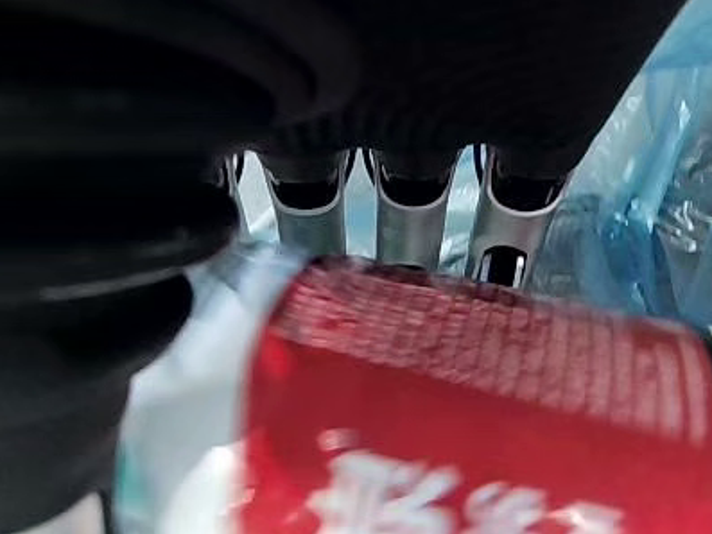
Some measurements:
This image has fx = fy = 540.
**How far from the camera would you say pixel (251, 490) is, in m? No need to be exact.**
0.07 meters

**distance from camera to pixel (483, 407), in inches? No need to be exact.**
3 inches

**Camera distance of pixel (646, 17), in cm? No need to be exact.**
7 centimeters

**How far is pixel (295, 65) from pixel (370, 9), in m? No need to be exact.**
0.01 meters

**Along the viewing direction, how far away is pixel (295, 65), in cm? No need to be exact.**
7 centimeters

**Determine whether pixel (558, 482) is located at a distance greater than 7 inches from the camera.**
no

